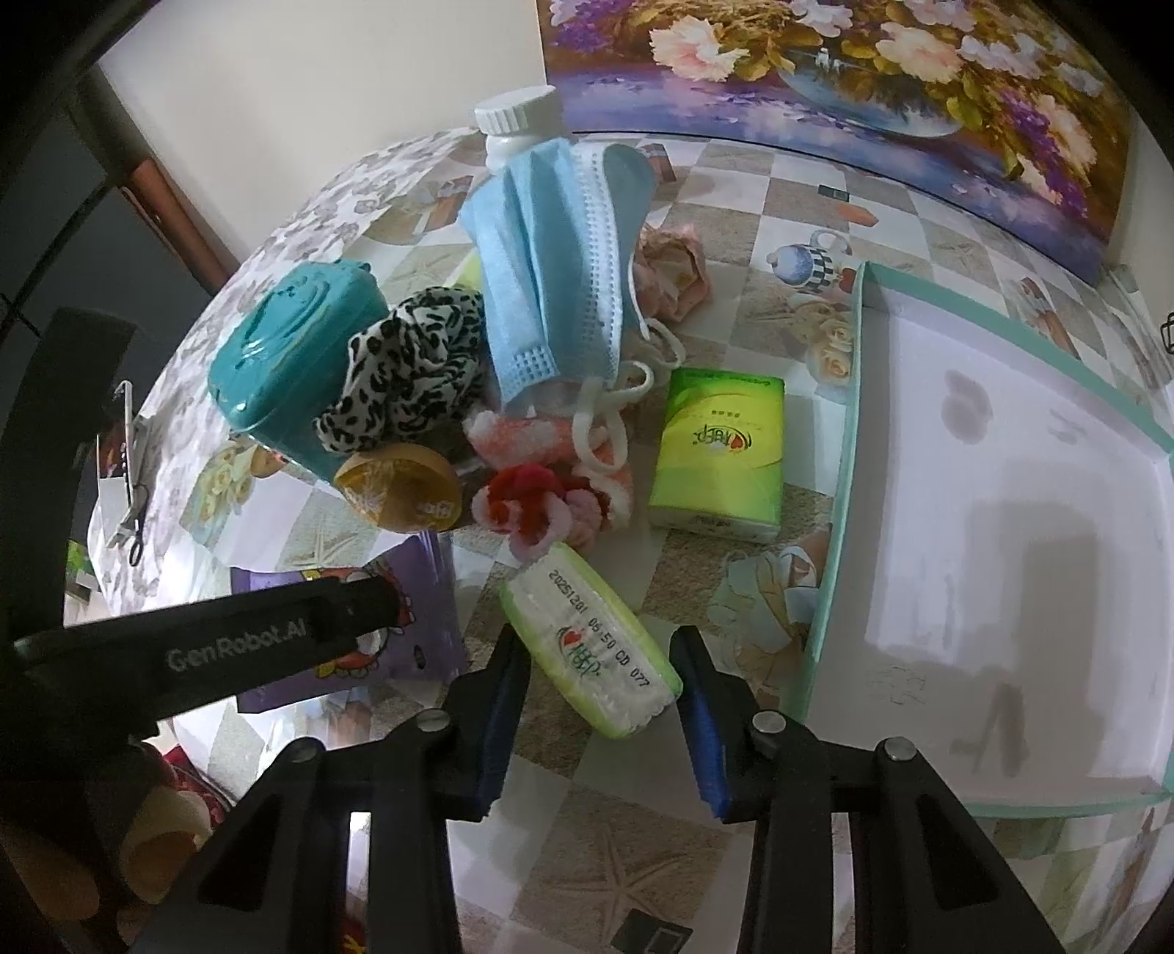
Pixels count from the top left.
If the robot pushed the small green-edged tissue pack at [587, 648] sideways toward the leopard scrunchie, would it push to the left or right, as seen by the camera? left
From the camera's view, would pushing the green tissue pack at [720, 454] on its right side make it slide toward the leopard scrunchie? yes
